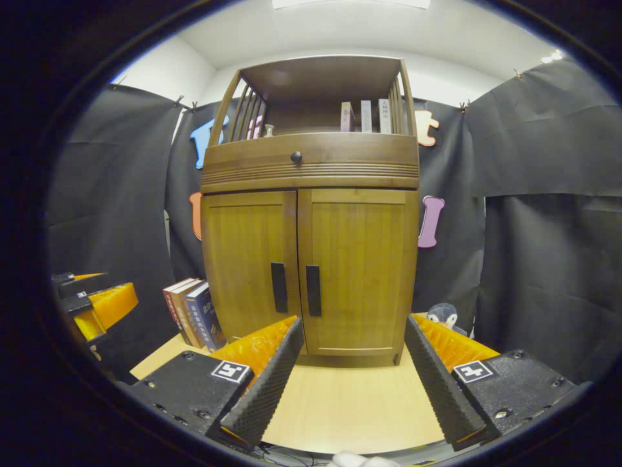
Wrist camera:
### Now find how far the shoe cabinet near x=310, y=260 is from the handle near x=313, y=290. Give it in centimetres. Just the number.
8.2

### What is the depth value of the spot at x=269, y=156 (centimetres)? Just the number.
47.3

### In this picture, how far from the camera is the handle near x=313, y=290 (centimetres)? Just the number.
47.0

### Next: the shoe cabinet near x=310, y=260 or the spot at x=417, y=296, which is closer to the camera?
shoe cabinet near x=310, y=260

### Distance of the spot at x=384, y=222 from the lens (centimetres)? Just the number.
44.2

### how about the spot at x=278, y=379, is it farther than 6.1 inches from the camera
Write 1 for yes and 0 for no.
0

